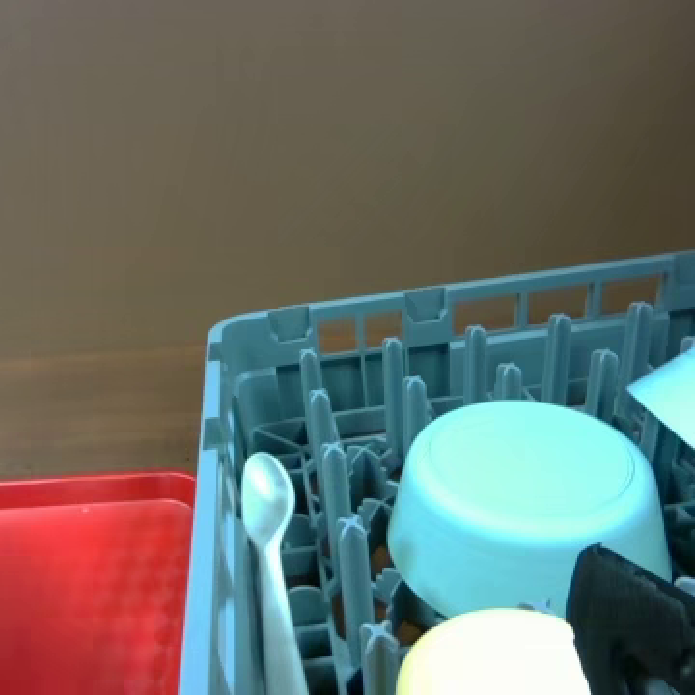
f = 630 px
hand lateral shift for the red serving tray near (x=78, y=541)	5 in to the left
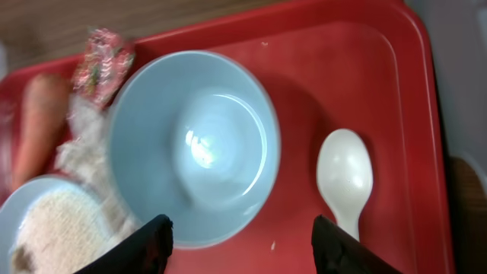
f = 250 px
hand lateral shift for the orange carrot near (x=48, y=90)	7 in to the left
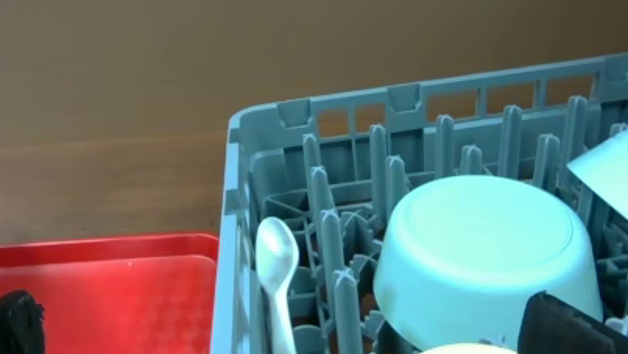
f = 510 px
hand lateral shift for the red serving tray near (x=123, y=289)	5 in to the left
